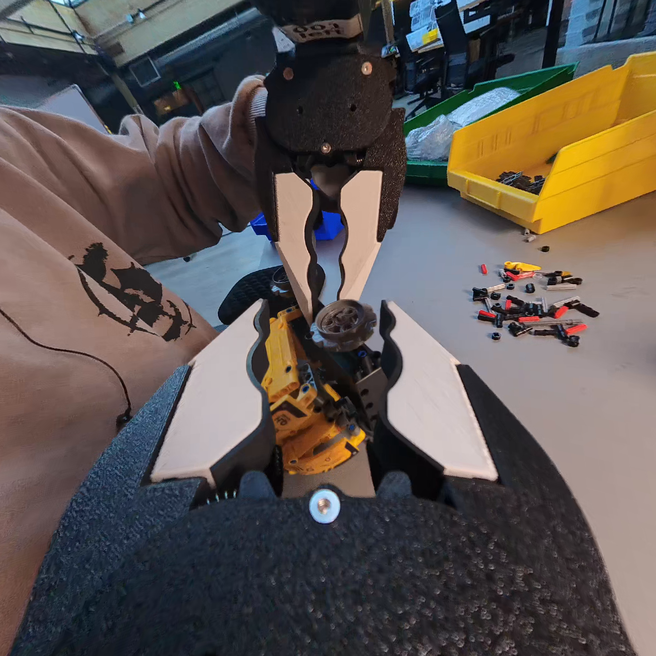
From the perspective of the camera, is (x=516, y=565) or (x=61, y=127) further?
(x=61, y=127)

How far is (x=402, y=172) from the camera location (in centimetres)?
16.2

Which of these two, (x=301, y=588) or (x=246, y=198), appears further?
(x=246, y=198)

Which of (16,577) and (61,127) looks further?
(61,127)

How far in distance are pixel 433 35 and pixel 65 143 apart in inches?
218.18

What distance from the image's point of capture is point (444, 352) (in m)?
0.10

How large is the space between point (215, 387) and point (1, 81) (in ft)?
23.92

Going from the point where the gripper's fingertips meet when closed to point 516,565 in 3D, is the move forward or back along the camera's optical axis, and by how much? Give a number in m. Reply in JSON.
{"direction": "back", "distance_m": 0.108}

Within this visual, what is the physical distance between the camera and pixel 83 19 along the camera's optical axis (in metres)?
4.79

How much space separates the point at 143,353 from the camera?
263mm

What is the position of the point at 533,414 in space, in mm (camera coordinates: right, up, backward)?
(156, -65, -209)

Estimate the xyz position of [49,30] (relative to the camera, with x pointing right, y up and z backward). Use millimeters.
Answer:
(-4498, 4807, -4449)

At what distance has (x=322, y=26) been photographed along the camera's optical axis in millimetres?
123

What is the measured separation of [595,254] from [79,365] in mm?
504

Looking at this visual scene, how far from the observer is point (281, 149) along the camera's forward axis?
16.8 cm

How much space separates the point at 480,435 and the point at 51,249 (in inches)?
13.11

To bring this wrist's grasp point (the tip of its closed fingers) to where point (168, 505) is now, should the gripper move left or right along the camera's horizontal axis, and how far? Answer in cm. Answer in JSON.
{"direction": "left", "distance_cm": 3.2}

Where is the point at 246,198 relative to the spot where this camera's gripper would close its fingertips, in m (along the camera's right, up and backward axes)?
(-0.096, 0.137, -0.169)

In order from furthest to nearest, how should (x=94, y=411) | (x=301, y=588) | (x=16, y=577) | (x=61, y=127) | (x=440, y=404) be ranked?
(x=61, y=127) → (x=94, y=411) → (x=16, y=577) → (x=440, y=404) → (x=301, y=588)

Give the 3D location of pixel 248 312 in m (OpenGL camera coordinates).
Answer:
(-0.034, 0.007, -0.119)

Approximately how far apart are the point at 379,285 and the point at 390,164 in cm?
23.1

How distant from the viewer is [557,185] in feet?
1.00

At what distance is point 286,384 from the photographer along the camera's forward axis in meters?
0.17

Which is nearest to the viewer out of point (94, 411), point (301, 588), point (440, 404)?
point (301, 588)

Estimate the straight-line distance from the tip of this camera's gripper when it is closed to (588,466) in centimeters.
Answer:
19.8

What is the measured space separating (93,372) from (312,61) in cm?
26.6

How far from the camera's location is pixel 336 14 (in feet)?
0.36
